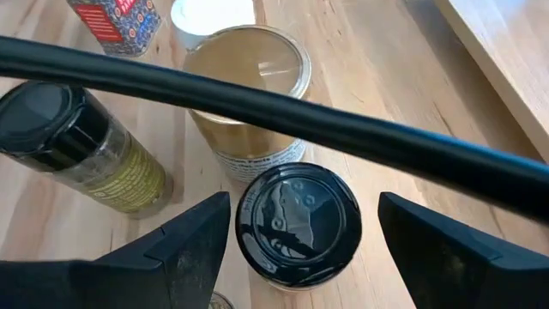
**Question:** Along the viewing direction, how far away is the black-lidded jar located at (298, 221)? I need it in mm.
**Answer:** 95 millimeters

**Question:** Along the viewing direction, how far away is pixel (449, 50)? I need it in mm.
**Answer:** 267 millimeters

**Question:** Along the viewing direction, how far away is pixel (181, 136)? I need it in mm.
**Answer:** 236 millimeters

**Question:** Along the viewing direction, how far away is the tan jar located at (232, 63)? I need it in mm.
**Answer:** 124 millimeters

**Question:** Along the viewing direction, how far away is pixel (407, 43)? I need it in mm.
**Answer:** 274 millimeters

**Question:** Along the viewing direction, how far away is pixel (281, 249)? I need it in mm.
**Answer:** 91 millimeters

